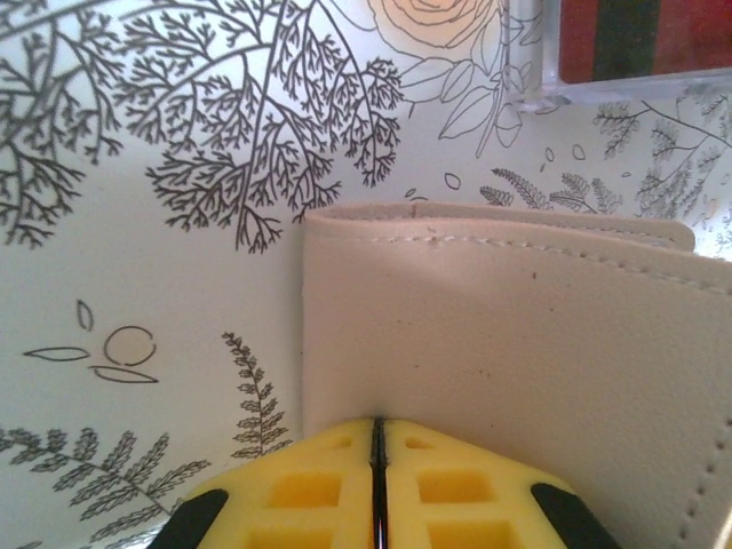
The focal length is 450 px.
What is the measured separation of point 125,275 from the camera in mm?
68

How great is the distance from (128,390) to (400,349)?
4.8 centimetres

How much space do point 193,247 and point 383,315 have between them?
35mm

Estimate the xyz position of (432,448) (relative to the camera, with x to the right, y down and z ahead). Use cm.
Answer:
(1.1, 2.9, 7.4)

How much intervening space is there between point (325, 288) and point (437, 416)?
0.107 feet

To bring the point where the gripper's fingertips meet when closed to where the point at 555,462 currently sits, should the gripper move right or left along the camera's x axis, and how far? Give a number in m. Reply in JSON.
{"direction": "right", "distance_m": 0.028}

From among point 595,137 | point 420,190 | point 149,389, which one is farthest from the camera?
point 595,137

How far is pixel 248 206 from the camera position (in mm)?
76

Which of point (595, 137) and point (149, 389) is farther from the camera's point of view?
point (595, 137)

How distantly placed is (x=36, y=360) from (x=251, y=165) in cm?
4.4

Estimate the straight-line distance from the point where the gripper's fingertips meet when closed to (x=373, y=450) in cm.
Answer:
2.1

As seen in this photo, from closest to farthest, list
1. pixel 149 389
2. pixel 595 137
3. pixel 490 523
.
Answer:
pixel 490 523, pixel 149 389, pixel 595 137

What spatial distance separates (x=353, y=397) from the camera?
0.090 metres

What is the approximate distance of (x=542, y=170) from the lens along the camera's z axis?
0.117m

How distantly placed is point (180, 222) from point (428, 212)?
48 mm

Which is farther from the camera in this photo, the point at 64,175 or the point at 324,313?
the point at 324,313

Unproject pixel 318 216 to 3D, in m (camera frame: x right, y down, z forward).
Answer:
(-0.009, -0.011, 0.080)

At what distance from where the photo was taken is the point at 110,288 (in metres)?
0.068

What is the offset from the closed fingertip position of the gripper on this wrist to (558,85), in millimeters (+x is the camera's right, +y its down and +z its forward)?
(40, -76, 3)

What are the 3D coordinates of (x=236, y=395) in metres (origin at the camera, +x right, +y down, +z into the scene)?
(-0.026, 0.023, 0.086)

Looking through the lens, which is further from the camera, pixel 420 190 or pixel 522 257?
pixel 420 190

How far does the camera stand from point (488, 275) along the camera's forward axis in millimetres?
73

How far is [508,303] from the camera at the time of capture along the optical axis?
7.3cm

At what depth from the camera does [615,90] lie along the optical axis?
9.5 centimetres

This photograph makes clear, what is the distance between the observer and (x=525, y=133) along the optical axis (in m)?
0.109

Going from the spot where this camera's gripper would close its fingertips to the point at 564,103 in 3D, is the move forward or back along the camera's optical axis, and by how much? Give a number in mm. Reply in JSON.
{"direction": "forward", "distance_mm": 17}
